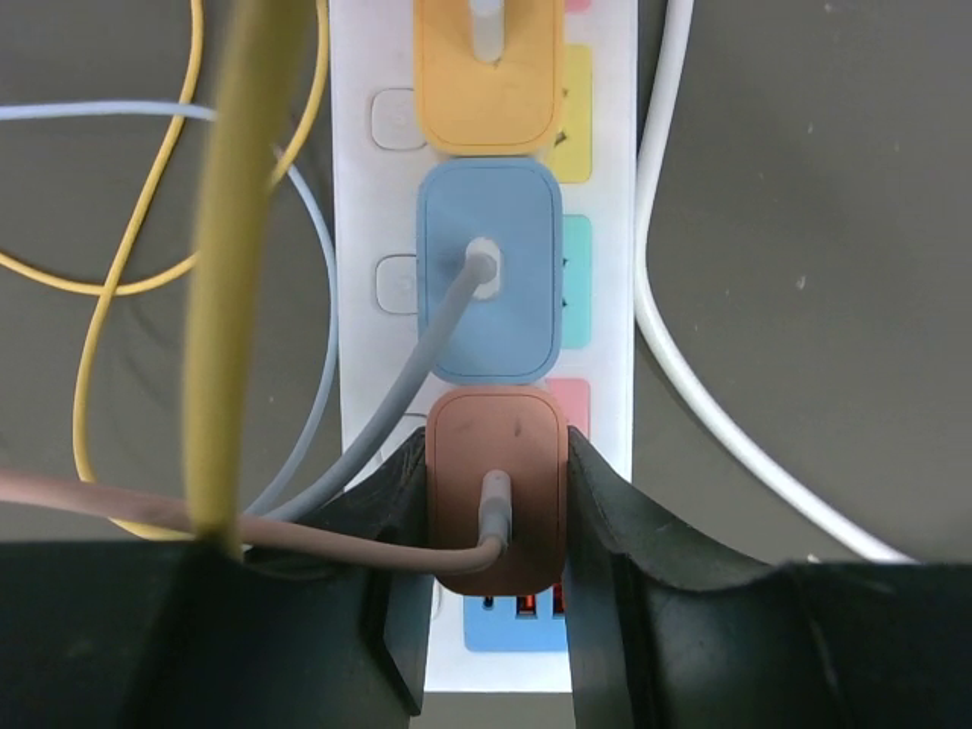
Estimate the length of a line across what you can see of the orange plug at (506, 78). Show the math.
True size ≈ 2.8 cm
Endpoints: (413, 78), (564, 78)
Size in the image = 564 - 413 = 151 px
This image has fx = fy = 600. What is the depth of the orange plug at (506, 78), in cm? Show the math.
Distance = focal length × true size / size in the image = 600 × 2.8 / 151 = 11.1 cm
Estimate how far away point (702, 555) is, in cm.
7.4
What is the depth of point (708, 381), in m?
0.182
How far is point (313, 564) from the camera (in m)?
0.068
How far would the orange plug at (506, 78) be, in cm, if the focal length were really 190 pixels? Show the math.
Distance = focal length × true size / size in the image = 190 × 2.8 / 151 = 3.5 cm
